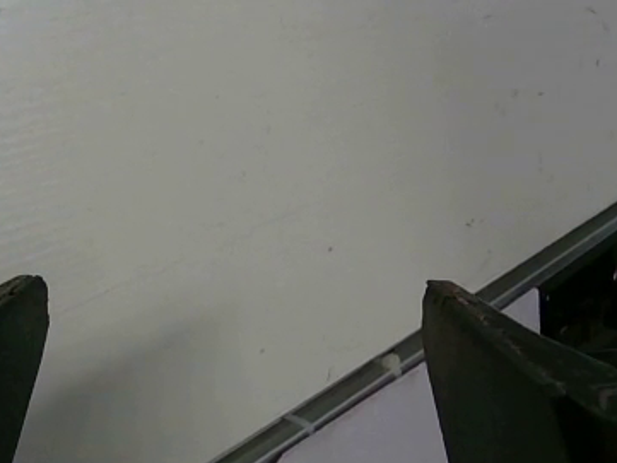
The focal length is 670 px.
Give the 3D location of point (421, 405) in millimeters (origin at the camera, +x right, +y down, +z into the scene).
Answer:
(63, 98, 384)

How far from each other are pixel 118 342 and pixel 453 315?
0.172m

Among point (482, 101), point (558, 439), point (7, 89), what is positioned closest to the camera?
point (558, 439)

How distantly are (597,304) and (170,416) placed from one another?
0.336m

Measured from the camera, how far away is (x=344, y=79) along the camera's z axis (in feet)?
1.070

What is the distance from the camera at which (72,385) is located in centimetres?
25.1

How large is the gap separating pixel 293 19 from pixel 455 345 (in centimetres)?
21.4

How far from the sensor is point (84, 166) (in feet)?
0.804

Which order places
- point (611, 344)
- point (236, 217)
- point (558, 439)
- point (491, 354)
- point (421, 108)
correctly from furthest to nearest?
point (611, 344), point (421, 108), point (236, 217), point (491, 354), point (558, 439)

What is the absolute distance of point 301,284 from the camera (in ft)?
1.053

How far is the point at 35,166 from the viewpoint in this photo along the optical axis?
0.233 m

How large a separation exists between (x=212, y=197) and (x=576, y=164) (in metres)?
0.294

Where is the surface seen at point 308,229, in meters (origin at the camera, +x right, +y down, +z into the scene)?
(0.000, -0.001, 0.321)

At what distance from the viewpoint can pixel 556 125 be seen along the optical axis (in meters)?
0.451

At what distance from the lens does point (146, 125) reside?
0.852 ft

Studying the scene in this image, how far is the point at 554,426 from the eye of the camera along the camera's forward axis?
84 mm

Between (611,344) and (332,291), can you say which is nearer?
(332,291)

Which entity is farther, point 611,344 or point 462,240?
point 611,344

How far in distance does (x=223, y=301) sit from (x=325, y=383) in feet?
0.257

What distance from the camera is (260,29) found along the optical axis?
0.291 meters

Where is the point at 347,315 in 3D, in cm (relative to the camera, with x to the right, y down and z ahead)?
(1.9, 4.2, 34.3)

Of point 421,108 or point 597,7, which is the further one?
point 597,7

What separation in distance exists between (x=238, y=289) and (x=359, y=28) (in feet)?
0.461
